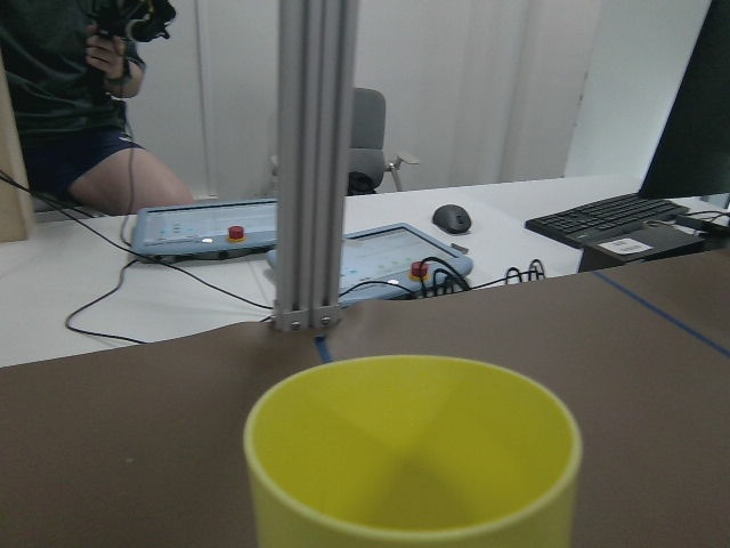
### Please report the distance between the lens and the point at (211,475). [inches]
The depth is 14.8 in.

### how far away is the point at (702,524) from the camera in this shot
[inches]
Roughly 13.5 in.

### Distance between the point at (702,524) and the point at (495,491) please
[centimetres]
About 30.4 cm.

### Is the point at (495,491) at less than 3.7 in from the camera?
No.

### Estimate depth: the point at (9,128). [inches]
Its depth is about 32.1 in.

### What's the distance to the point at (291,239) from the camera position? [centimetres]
Looks like 51.2 cm.

